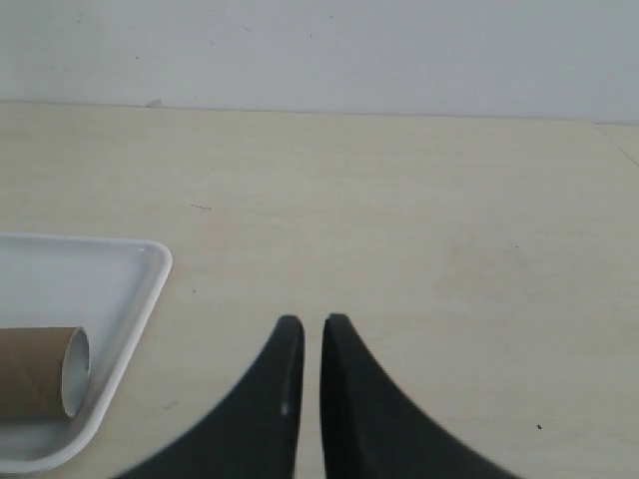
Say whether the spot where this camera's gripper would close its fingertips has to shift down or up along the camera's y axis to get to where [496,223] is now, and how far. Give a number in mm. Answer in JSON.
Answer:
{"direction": "up", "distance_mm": 28}

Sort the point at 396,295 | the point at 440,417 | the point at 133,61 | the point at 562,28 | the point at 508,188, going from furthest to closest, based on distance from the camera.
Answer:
the point at 133,61
the point at 562,28
the point at 508,188
the point at 396,295
the point at 440,417

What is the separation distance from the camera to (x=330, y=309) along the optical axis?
35.2 centimetres

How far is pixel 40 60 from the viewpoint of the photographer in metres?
0.624

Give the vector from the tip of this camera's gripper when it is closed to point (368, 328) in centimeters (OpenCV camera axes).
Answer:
(3.5, 4.4, 21.7)

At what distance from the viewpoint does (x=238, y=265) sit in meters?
0.390

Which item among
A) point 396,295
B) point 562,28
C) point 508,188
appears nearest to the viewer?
point 396,295

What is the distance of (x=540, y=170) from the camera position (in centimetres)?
52.4

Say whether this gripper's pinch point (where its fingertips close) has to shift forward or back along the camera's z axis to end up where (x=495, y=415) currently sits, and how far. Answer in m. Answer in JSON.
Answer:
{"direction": "forward", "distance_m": 0.165}

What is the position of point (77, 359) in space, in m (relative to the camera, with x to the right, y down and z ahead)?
(-0.139, 0.081, 0.286)

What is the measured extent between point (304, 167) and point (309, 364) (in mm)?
258

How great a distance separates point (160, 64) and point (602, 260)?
0.530 m

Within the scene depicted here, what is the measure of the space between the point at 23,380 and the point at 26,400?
1.1cm

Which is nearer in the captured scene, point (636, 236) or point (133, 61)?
point (636, 236)

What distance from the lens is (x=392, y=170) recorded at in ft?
1.712

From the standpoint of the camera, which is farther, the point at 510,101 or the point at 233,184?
the point at 510,101

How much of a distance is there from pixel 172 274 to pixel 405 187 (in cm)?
24.2

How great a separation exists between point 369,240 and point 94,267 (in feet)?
0.727

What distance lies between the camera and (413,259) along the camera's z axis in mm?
399

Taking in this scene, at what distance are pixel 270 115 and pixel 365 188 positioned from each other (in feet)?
0.687

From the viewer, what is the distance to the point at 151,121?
615 millimetres

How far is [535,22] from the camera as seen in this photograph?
22.14 inches

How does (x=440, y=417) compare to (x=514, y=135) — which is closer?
(x=440, y=417)

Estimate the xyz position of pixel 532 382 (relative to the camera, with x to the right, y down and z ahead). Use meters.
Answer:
(0.131, 0.100, 0.304)

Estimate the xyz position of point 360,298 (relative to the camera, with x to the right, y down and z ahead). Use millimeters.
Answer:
(32, 59, 362)

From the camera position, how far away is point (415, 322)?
34.3 centimetres

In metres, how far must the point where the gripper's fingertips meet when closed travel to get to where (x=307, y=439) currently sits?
0.183
